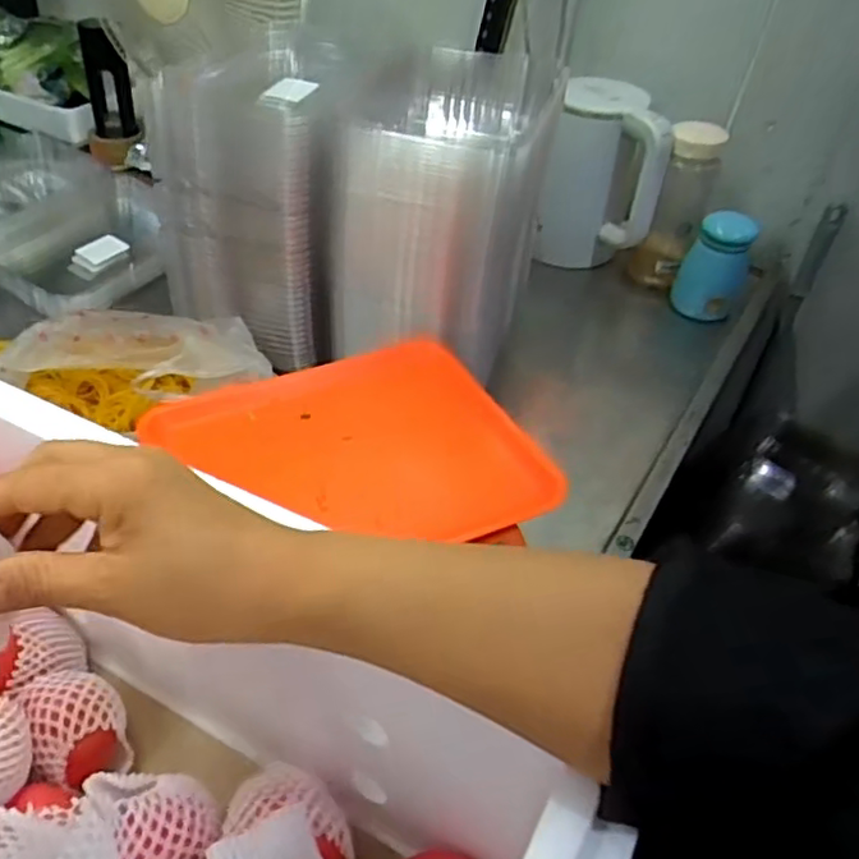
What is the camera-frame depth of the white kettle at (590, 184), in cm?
105.0
